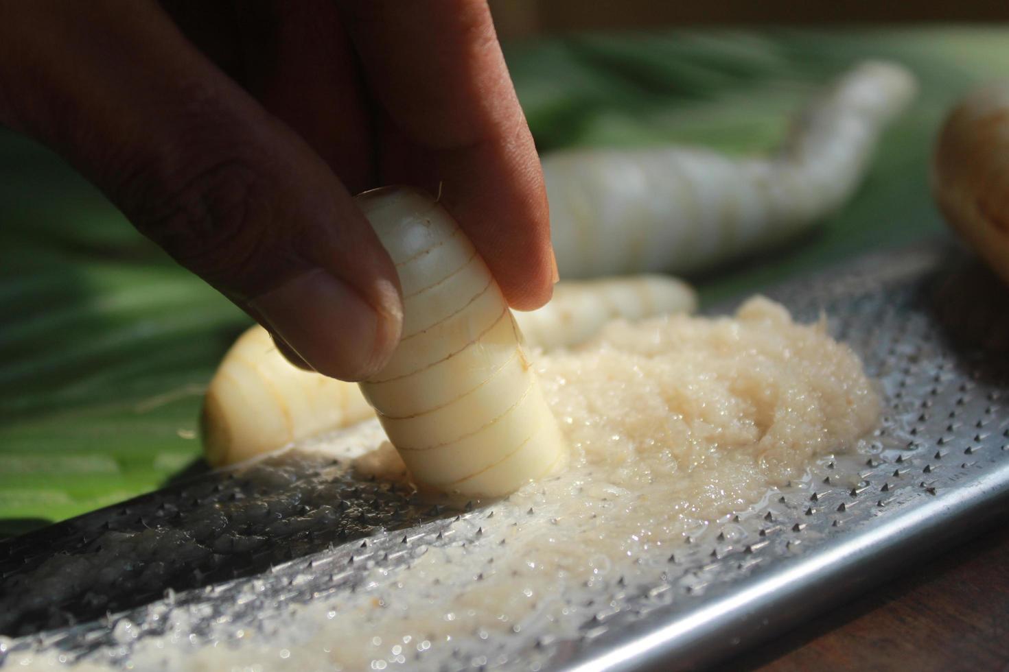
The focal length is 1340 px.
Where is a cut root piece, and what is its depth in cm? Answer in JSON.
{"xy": [455, 363], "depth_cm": 16.2}
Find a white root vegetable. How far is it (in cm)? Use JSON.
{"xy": [326, 405], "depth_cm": 20.4}
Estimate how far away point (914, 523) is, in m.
0.158
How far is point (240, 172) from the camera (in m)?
0.143
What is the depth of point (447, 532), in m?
0.164
